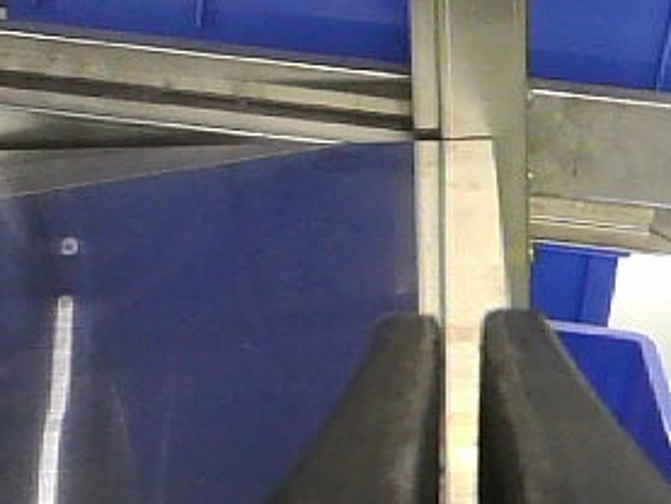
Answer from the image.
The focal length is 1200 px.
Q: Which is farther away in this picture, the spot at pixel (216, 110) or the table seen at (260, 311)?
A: The spot at pixel (216, 110).
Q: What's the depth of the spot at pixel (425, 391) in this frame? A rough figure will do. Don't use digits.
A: Ten centimetres.
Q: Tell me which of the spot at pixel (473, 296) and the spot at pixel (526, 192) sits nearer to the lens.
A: The spot at pixel (473, 296).
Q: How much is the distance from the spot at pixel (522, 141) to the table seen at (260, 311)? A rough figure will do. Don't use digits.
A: Twenty-two centimetres.
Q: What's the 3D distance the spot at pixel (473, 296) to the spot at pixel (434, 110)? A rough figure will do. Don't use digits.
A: Eighteen centimetres.
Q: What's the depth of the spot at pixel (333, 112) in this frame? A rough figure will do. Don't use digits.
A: Seventy-one centimetres.
